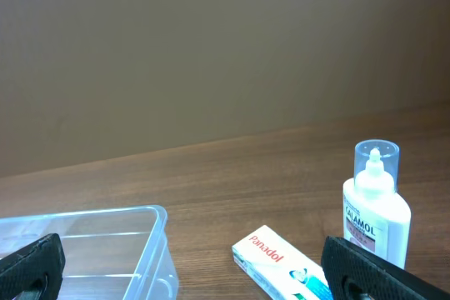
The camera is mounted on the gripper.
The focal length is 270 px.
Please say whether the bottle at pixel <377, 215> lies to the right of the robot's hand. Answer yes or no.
yes
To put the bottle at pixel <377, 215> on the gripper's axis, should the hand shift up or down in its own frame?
down
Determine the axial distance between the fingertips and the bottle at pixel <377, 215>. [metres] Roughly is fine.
around 0.10 m
